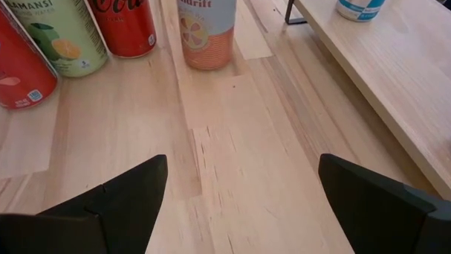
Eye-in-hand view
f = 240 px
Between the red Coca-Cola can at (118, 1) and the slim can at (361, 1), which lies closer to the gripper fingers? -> the red Coca-Cola can
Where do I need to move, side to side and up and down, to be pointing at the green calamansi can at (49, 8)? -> 6.8 inches to the left, then 3.0 inches up
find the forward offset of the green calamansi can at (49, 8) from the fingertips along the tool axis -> 5.9 inches
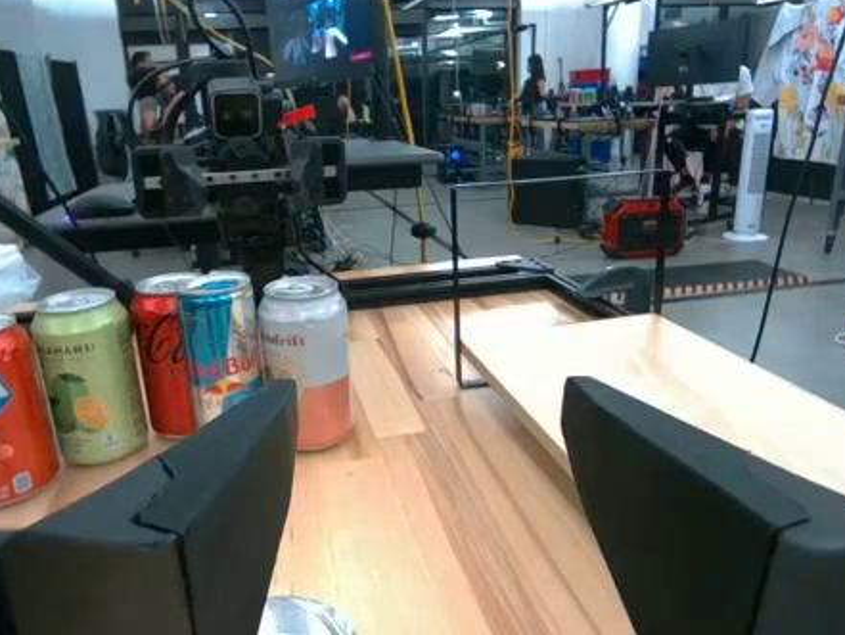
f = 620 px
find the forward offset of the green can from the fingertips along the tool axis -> 11.7 inches
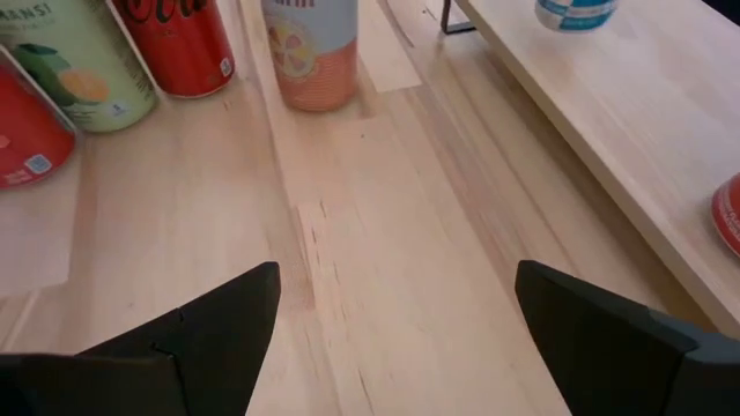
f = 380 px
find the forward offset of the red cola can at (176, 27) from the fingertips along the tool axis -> 7.3 inches
